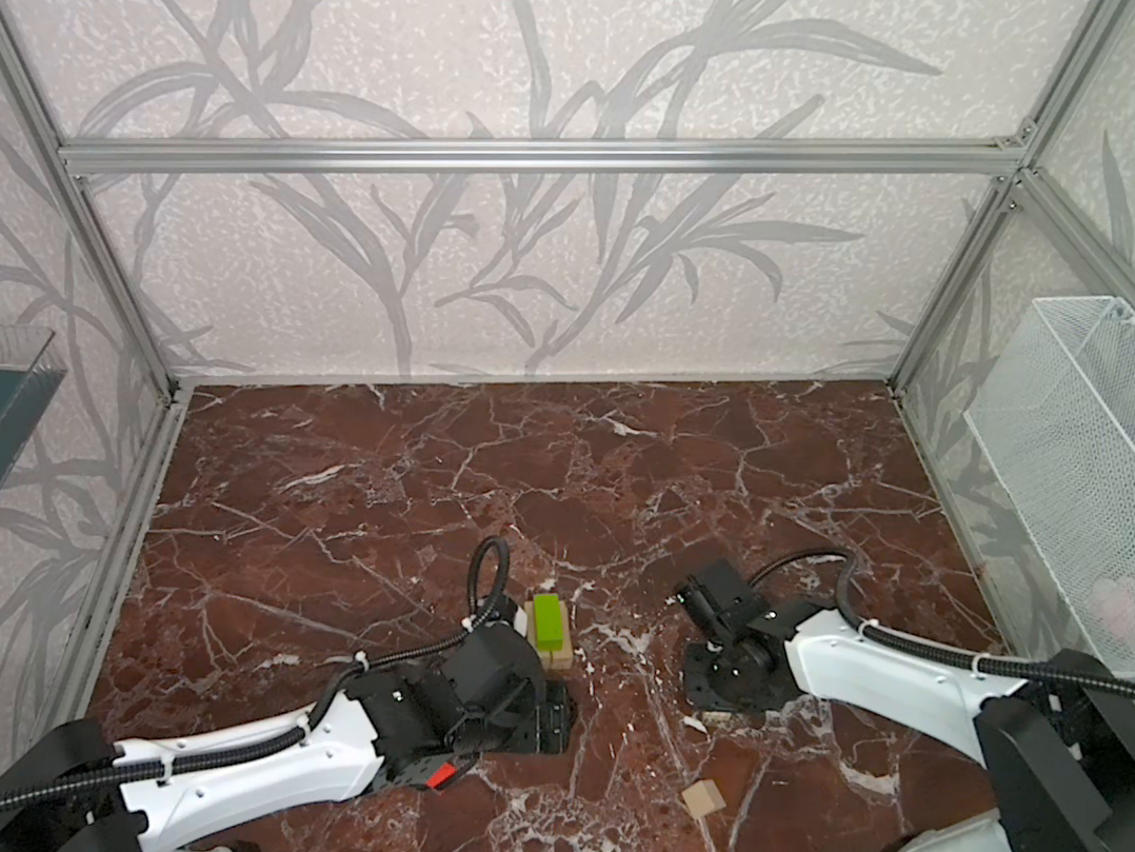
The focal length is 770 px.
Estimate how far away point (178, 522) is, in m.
1.077
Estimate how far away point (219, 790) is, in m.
0.472
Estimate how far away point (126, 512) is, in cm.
113.5
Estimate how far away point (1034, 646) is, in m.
0.989
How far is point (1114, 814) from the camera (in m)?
0.444
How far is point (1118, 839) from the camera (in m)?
0.436
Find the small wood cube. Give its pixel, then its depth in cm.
(702, 799), 82.9 cm
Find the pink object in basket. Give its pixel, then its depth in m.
(1112, 602), 0.764 m
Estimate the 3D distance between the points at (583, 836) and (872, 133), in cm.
90.7
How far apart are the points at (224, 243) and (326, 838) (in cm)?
77.7
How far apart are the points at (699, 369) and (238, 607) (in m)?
0.796
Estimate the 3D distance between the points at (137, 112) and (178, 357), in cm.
40.8
